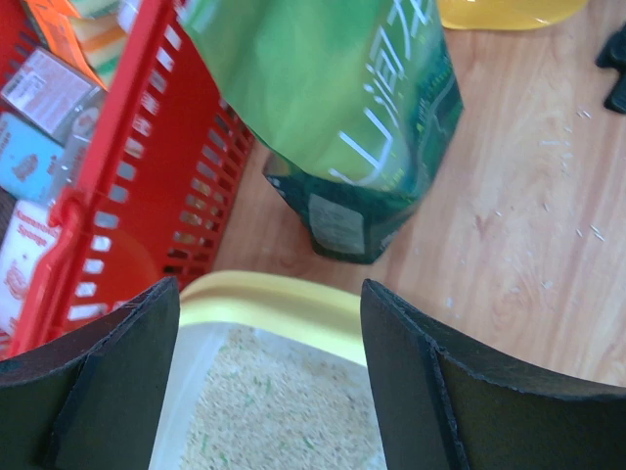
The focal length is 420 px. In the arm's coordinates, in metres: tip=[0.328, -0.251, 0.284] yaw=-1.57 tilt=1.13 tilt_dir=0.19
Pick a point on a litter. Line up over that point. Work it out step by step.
Litter: at (282, 411)
Going straight down, the gripper lands at: (374, 311)
Offset right in the picture ≈ -0.090 m
Offset up in the picture ≈ -0.095 m
Picture right, in the arm's axes = (cos(yaw), sin(yaw)) = (cos(-1.57), sin(-1.57)) = (0.001, -1.000)
Picture up, in the arm's axes = (-sin(yaw), cos(yaw)) = (1.000, 0.001)
Move = offset right · picture right + offset up · picture up = -0.090 · (0.001, -1.000) + (-0.095) · (1.000, 0.001) = (-0.095, 0.090) m
New position = tip + move = (0.328, -0.251) + (-0.095, 0.090) = (0.233, -0.161) m
Length of the move = √((-0.095)² + 0.090²) = 0.131 m
Lined up to begin with (within 0.02 m)? 0.131 ≥ 0.02, so no
